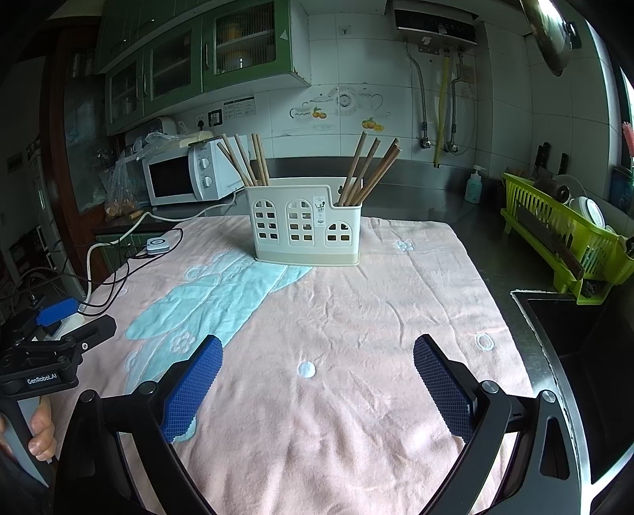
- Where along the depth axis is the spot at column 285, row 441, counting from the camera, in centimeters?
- Somewhere near 18.2cm.
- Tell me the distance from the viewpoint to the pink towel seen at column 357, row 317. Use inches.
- Roughly 12.5in.
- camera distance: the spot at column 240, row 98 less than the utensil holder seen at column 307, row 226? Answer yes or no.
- no
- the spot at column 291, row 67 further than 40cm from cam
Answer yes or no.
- yes
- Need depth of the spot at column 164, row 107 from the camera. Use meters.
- 0.733m or so.
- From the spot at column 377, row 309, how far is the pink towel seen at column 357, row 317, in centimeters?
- It's about 3.3cm.
